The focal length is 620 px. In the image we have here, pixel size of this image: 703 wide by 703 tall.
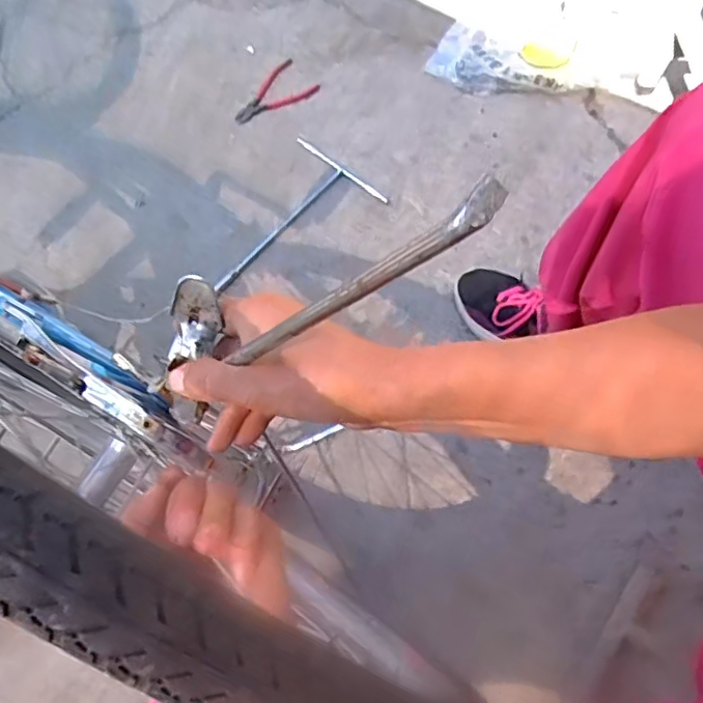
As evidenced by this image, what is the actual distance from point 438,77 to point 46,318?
2.735 feet

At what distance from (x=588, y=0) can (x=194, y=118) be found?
0.731m

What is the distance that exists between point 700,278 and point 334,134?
70.1cm

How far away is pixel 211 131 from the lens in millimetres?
1005

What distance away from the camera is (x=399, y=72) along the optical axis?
1.036 meters

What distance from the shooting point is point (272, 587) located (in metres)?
0.300

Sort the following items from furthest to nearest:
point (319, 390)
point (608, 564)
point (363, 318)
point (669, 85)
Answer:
1. point (669, 85)
2. point (363, 318)
3. point (608, 564)
4. point (319, 390)

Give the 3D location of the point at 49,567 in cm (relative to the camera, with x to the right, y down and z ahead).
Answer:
(-7.1, 5.1, 14.4)

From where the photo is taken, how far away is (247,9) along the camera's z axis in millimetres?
1094

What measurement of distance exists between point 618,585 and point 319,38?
3.147 ft

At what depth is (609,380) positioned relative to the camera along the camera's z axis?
326 mm

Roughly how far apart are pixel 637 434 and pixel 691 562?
1.790 feet

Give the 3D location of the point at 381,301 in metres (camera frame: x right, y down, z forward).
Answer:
(0.042, -0.072, 0.883)

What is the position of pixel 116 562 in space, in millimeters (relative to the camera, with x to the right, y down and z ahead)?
(-58, 52, 152)

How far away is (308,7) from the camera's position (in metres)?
1.077

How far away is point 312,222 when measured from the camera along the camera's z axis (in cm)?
96.3

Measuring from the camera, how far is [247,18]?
108.8 centimetres

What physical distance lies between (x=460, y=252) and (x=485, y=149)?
0.682ft

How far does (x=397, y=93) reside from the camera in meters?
1.032

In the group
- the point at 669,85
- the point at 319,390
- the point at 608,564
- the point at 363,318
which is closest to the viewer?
the point at 319,390

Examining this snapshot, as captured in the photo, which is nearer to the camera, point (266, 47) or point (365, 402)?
point (365, 402)

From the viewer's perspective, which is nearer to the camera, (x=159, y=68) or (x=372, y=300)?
(x=372, y=300)

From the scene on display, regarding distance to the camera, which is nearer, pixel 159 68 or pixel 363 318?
pixel 363 318
